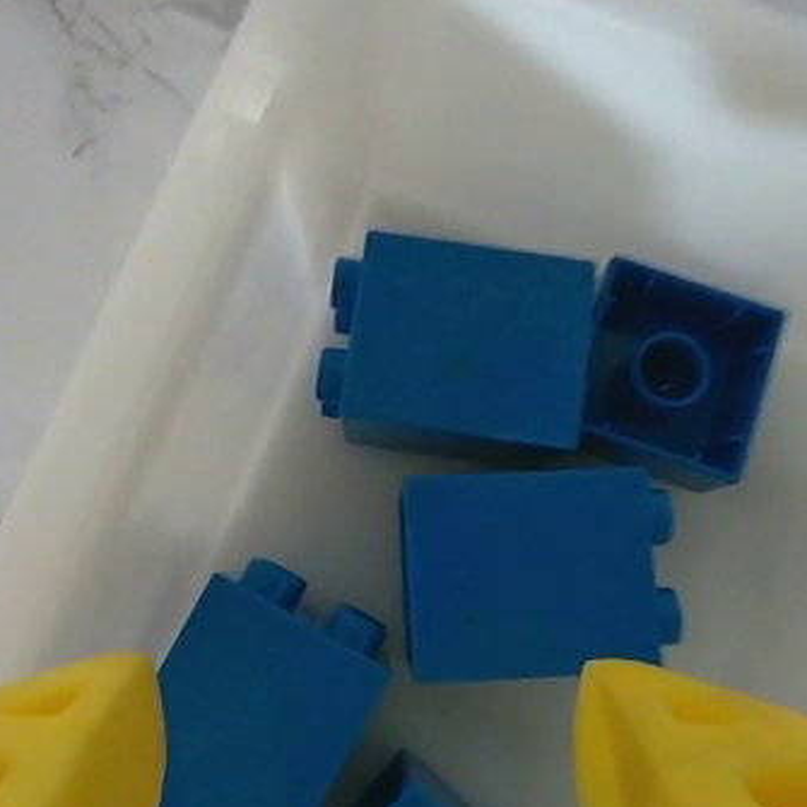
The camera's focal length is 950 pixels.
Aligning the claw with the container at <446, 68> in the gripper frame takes 0.4 inches right and 2.0 inches up.
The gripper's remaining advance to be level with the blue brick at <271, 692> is 1.4 inches.
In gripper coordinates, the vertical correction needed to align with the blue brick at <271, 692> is 1.4 inches down.
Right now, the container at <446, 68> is 3.4 inches from the gripper tips.
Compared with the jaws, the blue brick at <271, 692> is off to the left.
